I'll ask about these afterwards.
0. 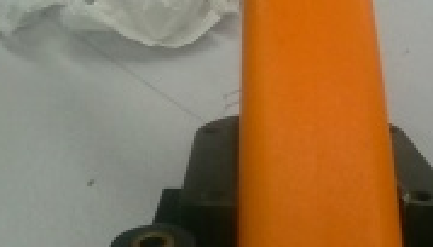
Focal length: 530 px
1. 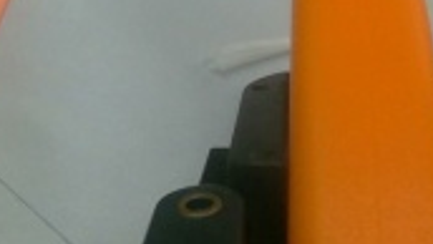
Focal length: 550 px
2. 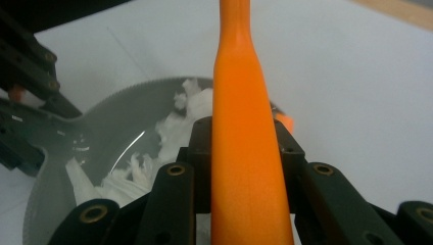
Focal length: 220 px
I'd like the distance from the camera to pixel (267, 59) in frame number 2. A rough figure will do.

roughly 10 inches

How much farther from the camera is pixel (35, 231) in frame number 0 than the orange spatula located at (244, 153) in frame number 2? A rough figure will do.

5 inches

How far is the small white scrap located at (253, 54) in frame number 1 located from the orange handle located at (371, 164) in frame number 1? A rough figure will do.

roughly 4 inches

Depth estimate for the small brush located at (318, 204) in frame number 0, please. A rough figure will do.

roughly 3 inches

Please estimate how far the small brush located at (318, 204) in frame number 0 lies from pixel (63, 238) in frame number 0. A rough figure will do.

roughly 5 inches

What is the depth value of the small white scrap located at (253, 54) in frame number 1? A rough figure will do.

roughly 7 inches

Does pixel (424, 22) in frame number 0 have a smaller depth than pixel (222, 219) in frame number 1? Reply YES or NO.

NO

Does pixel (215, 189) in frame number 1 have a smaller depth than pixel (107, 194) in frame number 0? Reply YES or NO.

YES

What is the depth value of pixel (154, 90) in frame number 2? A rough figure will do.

roughly 8 inches

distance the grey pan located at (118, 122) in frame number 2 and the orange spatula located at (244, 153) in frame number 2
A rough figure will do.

roughly 6 inches

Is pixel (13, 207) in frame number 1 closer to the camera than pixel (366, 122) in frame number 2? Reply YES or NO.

YES

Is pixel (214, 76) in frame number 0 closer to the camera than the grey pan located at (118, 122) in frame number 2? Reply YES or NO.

NO

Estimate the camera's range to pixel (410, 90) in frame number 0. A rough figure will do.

roughly 8 inches

